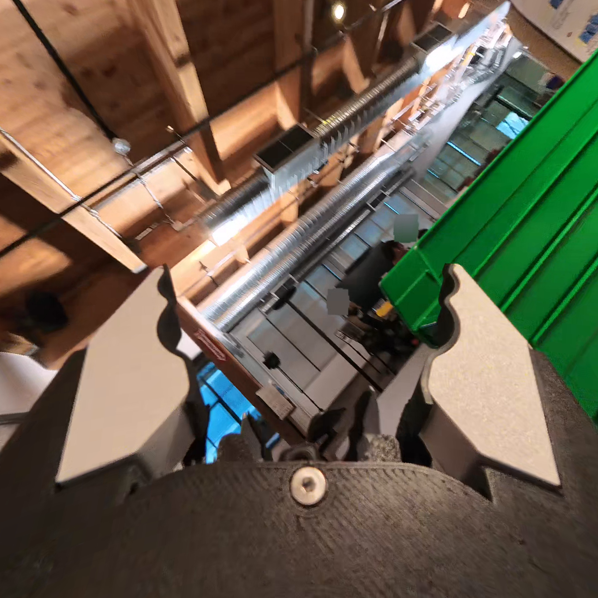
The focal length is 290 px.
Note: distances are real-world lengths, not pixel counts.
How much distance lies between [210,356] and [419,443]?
307.1 centimetres

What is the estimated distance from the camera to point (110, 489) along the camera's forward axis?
0.184 ft

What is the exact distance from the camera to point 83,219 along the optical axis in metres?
2.302

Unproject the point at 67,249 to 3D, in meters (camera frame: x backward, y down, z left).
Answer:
(-2.838, -0.484, 2.168)

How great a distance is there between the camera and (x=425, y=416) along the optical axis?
70mm

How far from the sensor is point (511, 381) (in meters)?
0.074

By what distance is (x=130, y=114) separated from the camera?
2355 mm

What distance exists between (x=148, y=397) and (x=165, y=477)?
22mm

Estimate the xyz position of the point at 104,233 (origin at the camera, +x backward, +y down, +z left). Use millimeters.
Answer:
(-2557, -573, 1647)

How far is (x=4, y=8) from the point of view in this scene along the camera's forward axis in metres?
1.518

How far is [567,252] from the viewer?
0.614 feet

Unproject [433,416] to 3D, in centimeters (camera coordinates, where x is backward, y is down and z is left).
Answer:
(-6.8, 2.7, -3.1)

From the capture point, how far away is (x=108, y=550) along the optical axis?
4.6 cm

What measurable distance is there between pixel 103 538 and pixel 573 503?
0.258 ft

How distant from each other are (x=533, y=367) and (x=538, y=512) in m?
0.038

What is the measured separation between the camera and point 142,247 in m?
3.410

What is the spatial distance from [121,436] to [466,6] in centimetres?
657.8
